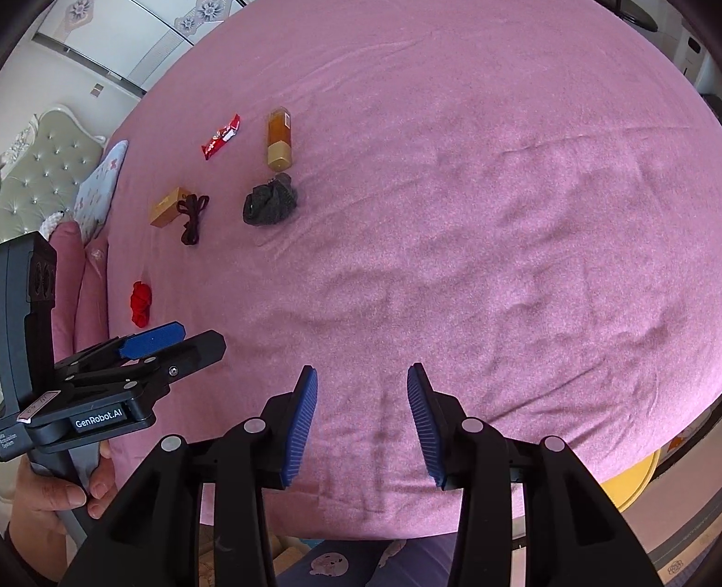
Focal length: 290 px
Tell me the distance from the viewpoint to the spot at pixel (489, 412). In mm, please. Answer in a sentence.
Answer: The depth of the spot at pixel (489, 412) is 226 millimetres.
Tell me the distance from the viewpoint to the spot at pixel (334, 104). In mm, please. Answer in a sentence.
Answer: The depth of the spot at pixel (334, 104) is 362 millimetres.
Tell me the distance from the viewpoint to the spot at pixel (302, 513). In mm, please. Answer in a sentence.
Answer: The depth of the spot at pixel (302, 513) is 270 millimetres.
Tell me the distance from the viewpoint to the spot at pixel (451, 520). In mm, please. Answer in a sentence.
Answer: The depth of the spot at pixel (451, 520) is 210 millimetres.
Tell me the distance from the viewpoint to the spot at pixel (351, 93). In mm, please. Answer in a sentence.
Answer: The depth of the spot at pixel (351, 93) is 354 millimetres.
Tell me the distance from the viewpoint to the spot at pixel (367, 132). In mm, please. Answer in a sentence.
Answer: The depth of the spot at pixel (367, 132) is 330 millimetres.
